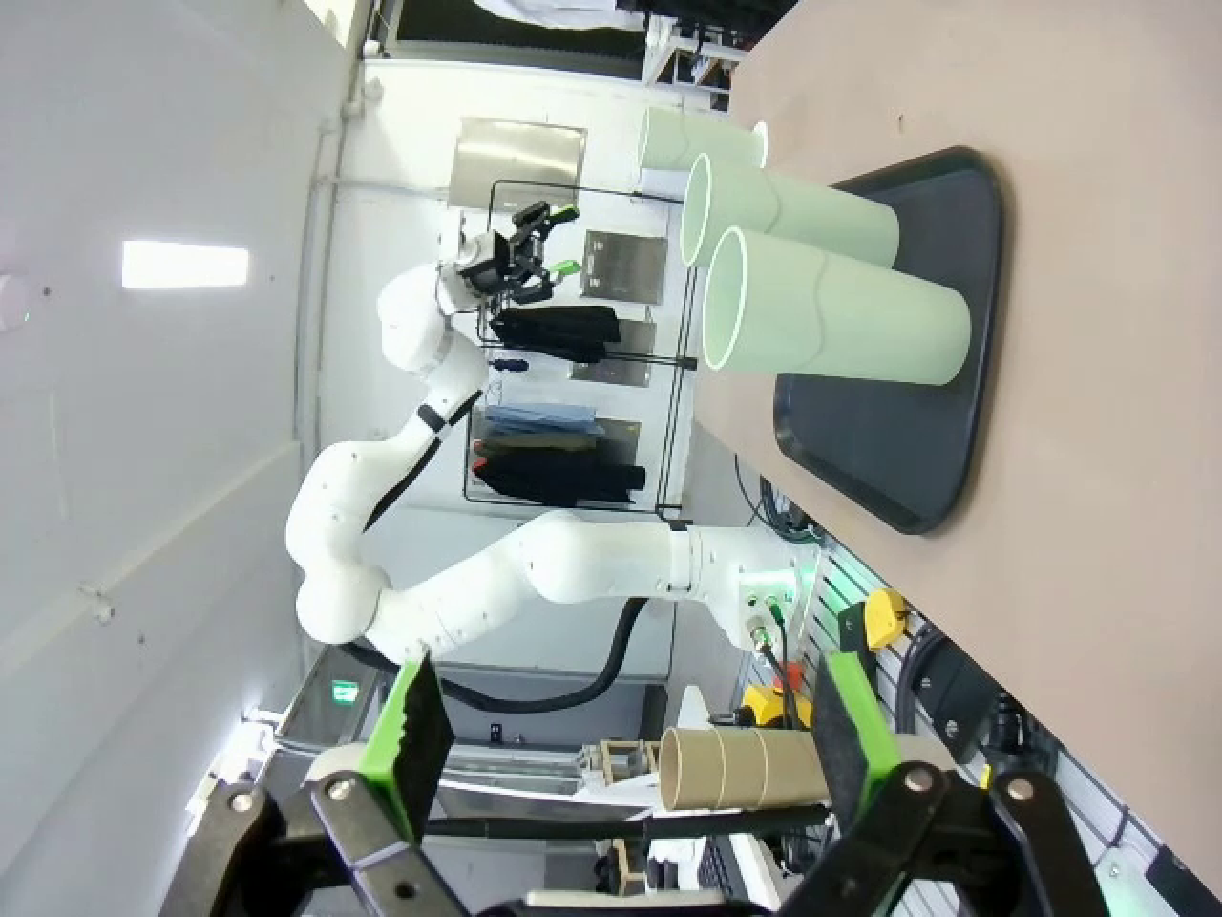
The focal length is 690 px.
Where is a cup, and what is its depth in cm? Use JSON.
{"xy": [791, 306], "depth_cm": 36.8}
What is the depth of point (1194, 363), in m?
0.22
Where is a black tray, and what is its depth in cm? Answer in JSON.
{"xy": [888, 444], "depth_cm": 49.2}
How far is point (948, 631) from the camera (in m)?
0.40
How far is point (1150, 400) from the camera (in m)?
0.25
